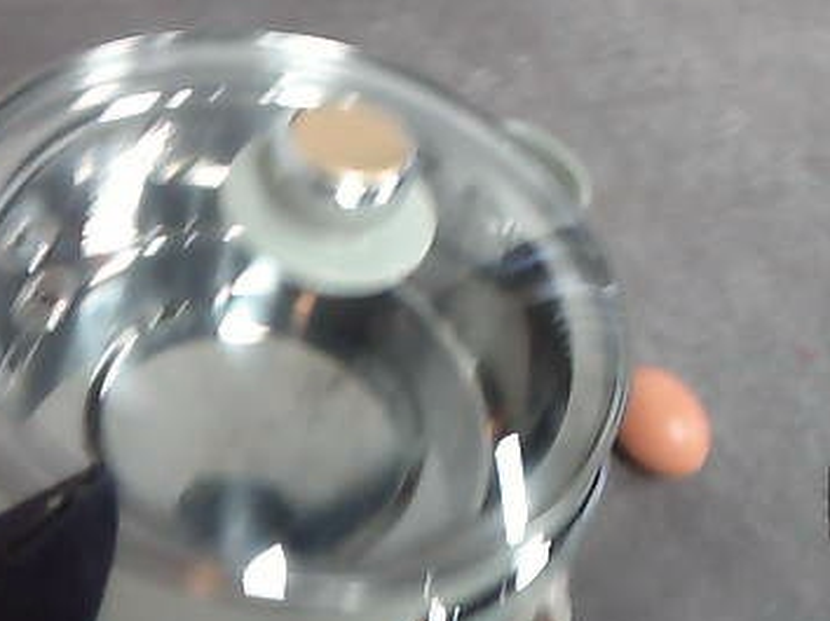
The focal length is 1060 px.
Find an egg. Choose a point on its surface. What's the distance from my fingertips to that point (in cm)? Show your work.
Where the fingertips would meet: at (474, 495), depth ≈ 13.3 cm
Egg: at (669, 430), depth ≈ 50.8 cm
Forward = object depth − fingertip depth = 50.8 − 13.3 = 37.5 cm
Right of the fingertips ≈ 9.3 cm
Down from the fingertips ≈ 4.5 cm
Total distance = √(forward² + right² + down²) = √(37.5² + 9.3² + 4.5²) = 38.9 cm
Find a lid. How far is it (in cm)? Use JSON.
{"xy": [423, 378], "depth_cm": 47.8}
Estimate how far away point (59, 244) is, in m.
0.387
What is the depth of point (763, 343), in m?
0.619
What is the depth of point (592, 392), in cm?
38.1
